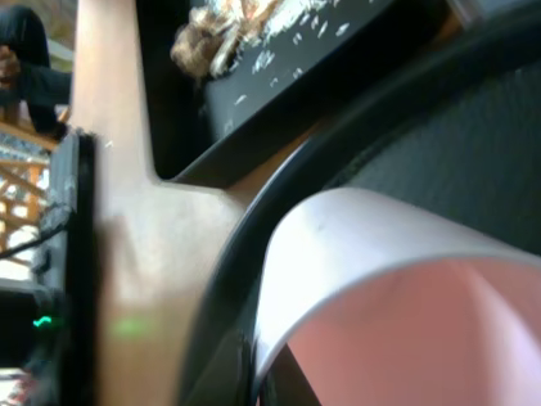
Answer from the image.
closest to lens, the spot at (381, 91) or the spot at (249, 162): The spot at (381, 91).
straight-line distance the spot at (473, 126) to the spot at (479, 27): 3.8 cm.
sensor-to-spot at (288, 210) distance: 21.5 cm.
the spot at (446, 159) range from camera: 17.9 cm.
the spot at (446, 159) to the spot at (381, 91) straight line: 4.2 cm.
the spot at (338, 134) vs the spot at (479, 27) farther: The spot at (338, 134).
